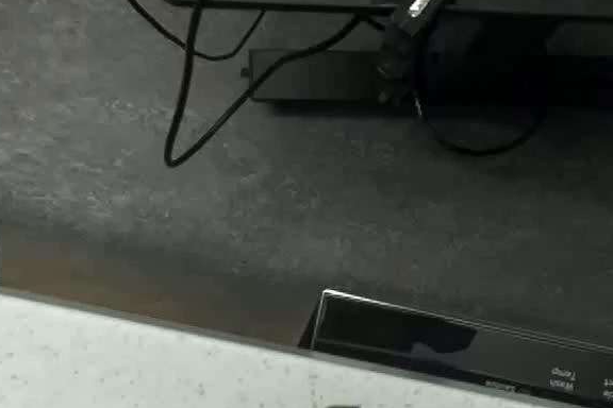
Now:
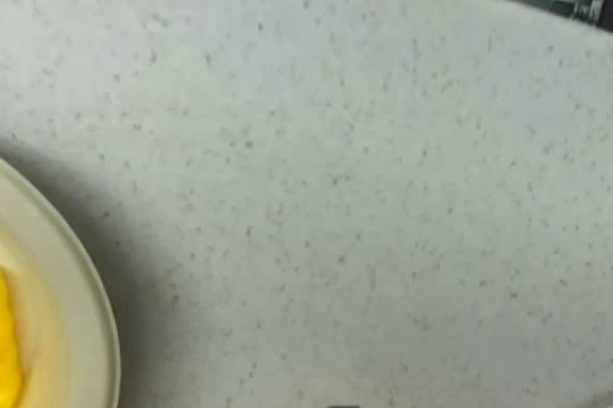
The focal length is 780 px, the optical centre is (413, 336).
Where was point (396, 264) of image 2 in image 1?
out of view
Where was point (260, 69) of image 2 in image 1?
out of view
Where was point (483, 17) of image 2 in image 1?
out of view
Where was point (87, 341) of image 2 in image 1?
out of view
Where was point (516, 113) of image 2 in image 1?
out of view
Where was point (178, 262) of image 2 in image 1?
out of view
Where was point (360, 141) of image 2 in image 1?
out of view
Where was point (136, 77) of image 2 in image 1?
out of view
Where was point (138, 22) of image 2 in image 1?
out of view
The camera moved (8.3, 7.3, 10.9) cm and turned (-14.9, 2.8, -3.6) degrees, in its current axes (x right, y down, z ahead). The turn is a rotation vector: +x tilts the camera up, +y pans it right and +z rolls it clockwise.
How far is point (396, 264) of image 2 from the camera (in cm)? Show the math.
Same point in image 1: out of view, so can't triangulate
Estimated depth ≈ 29.4 cm
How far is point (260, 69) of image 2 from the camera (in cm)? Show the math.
Same point in image 1: out of view, so can't triangulate
Estimated depth ≈ 26.1 cm
